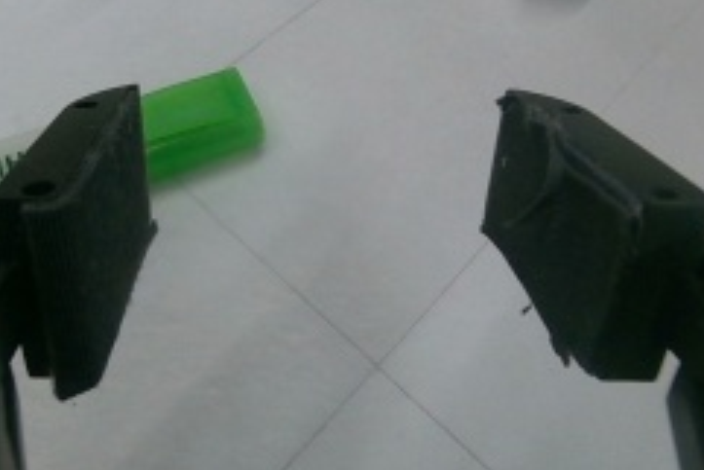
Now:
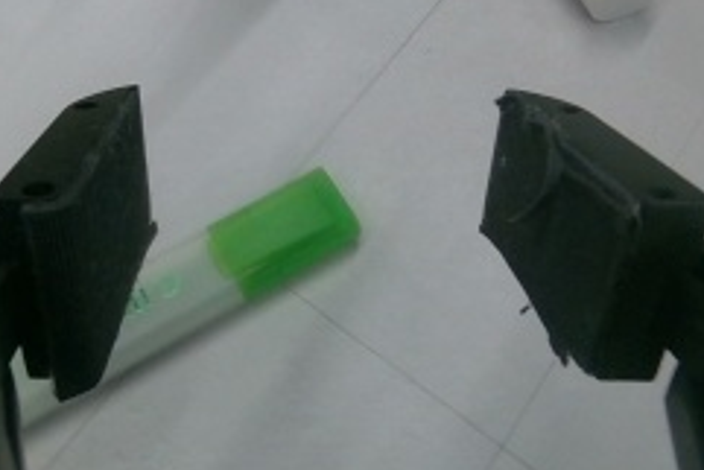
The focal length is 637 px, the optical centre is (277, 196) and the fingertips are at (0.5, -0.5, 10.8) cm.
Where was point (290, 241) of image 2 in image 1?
[186, 127]
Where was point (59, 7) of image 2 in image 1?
out of view
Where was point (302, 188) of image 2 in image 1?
[211, 82]
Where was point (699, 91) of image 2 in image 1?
[629, 59]
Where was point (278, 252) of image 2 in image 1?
[172, 137]
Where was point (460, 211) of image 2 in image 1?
[373, 136]
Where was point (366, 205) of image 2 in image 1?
[277, 116]
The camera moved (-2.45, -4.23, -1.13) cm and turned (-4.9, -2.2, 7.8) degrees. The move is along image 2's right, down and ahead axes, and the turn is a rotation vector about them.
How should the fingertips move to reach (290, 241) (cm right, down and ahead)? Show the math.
Match in image 1: (186, 127)
Lens distortion: small
Corrected for the turn = (186, 127) rotated by (4.9, 2.2, -7.8) degrees = (198, 83)
Parallax in y = 83 - 241 = -158 px
Pixels from centre = 83 - 196 = -113 px
Depth = (focal length × move down - pixels from centre × move ahead) / parallax = (637 × (-4.23) - (-113) × (-1.13)) / (-158) = (-2694.51 - 127.69) / (-158) = -2822.2 / (-158) = 17.9 cm
Right of the camera = (x - centre x) × depth / focal length = (290 - 277) × 17.9 / 637 = 0.4 cm
Down from the camera = (y - centre y) × depth / focal length = (241 - 196) × 17.9 / 637 = 1.3 cm
Offset = (right, down, depth) - fingertips = (0.4, 1.3, 17.9) - (0.5, -0.5, 10.8) = (-0.1, 1.8, 7.1) cm
Would the fingertips close on that exact spot? no
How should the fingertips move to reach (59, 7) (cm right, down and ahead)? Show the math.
Match in image 1: out of view, so can't triangulate
Estimated depth ≈ 23.9 cm
Right of the camera = (x - centre x) × depth / focal length = (59 - 277) × 23.9 / 637 = -8.2 cm
Down from the camera = (y - centre y) × depth / focal length = (7 - 196) × 23.9 / 637 = -7.1 cm
Offset = (right, down, depth) - fingertips = (-8.2, -7.1, 23.9) - (0.5, -0.5, 10.8) = (-8.7, -6.6, 13.1) cm
Would the fingertips close on that exact spot? no
